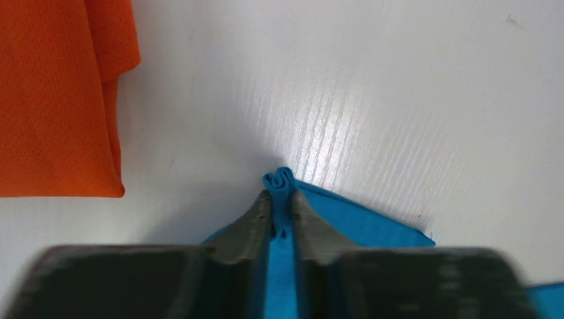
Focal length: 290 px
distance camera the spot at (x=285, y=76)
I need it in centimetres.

Around 13.1 cm

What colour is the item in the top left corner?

Bright orange

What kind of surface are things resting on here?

They are resting on a plain, whitish flat surface.

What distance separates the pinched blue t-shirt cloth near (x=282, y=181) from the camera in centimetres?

Around 14.6 cm

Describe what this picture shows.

A dark gripper is pinching a piece of blue cloth above a pale surface, with a folded orange cloth lying at the upper left.

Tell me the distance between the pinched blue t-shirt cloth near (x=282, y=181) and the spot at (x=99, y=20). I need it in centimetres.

Around 9.8 cm

